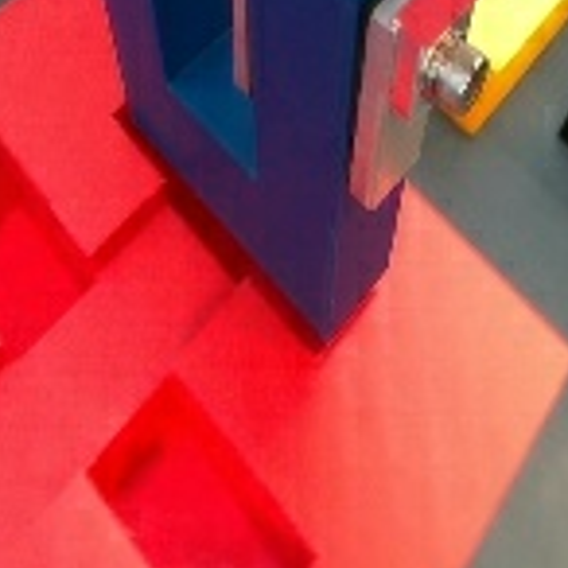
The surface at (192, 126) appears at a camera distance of 19 cm.
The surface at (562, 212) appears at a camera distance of 29 cm.
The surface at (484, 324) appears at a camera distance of 21 cm.
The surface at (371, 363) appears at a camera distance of 20 cm.
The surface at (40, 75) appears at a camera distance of 23 cm.
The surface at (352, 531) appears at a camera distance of 18 cm.
